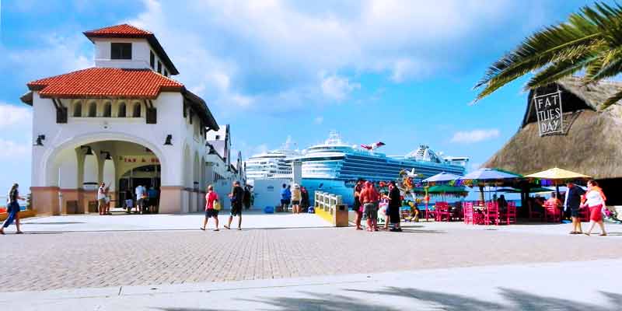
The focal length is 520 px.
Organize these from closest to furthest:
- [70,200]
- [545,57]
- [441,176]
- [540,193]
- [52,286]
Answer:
1. [52,286]
2. [545,57]
3. [441,176]
4. [70,200]
5. [540,193]

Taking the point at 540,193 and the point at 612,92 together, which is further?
the point at 540,193

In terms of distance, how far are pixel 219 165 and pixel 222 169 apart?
3478 mm

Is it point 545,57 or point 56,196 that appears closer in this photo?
point 545,57

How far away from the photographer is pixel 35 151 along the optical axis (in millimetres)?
24078

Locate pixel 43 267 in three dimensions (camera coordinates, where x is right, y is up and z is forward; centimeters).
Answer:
(-386, -162, 754)

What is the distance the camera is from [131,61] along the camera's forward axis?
28234mm

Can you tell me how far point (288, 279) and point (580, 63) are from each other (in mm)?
6073

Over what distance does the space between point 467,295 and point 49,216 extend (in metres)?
22.3

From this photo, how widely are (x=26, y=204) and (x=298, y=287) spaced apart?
2312cm

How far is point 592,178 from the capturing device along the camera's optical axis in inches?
859

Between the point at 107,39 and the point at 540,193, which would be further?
the point at 540,193

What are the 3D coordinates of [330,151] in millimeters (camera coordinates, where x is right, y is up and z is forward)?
(2447, 549, 67000)

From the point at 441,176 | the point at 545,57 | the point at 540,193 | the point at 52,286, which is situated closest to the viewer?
the point at 52,286

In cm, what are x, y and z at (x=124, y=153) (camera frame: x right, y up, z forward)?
(-1149, 12, 3206)

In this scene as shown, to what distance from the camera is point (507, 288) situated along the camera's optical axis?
5.62m

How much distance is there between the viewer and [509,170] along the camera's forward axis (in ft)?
90.1

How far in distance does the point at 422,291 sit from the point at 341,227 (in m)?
11.5

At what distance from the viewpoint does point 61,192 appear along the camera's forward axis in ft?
86.7

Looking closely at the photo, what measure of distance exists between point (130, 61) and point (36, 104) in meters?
5.70

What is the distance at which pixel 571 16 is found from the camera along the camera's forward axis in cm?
727

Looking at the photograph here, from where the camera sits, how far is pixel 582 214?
19.9 m

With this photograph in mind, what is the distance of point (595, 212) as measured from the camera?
13.0 metres
